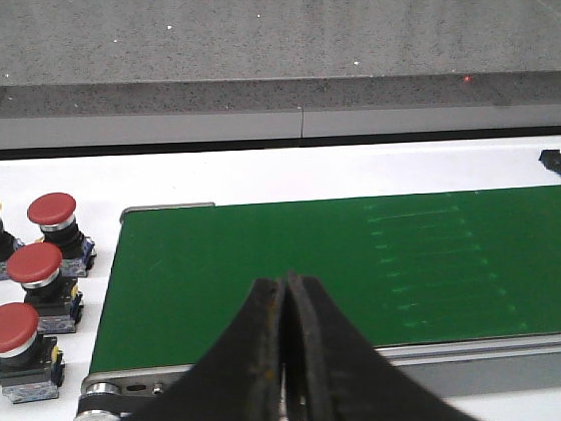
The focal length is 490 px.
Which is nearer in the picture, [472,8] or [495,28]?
[495,28]

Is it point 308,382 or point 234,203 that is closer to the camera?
point 308,382

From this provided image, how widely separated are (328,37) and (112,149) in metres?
0.304

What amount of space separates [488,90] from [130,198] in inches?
16.77

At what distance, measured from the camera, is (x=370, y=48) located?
596 mm

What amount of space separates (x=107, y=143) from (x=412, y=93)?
367mm

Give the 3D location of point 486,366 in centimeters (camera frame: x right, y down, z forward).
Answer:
(14.6, 11.0, 35.2)

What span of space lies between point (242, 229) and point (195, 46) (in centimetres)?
30.3

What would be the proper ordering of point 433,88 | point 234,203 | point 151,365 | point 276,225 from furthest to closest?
point 433,88
point 234,203
point 276,225
point 151,365

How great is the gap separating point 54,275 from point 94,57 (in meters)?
0.308

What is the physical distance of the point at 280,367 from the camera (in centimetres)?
9.7

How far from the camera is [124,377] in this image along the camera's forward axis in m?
0.305

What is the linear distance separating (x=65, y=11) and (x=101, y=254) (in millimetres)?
405

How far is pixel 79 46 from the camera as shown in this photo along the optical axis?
597 millimetres

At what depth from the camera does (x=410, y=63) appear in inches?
22.15

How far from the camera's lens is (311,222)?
40.6 centimetres

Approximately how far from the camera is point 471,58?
573mm

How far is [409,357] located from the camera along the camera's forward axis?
325mm

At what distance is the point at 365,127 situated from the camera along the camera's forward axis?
1.979ft

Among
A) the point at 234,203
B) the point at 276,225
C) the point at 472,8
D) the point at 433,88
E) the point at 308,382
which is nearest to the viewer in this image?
the point at 308,382

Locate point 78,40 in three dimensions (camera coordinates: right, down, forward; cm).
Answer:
(-25.1, -21.2, 60.9)

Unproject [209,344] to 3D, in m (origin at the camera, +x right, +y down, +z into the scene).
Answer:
(-0.046, 0.087, 0.320)

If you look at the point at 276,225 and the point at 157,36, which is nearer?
the point at 276,225
